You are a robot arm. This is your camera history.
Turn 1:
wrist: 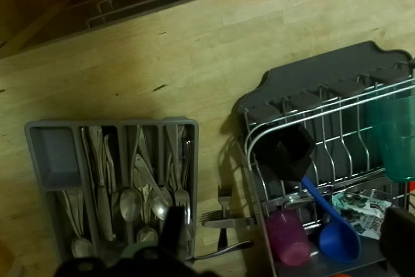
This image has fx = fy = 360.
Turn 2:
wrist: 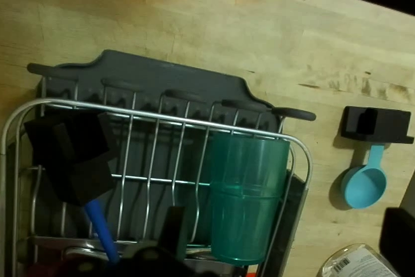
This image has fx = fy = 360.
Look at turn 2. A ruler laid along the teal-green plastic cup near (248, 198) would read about 5.7 in.
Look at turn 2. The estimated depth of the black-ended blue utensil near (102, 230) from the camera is 15.5 in.
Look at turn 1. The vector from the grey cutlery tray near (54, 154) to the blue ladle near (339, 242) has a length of 20.8 in.
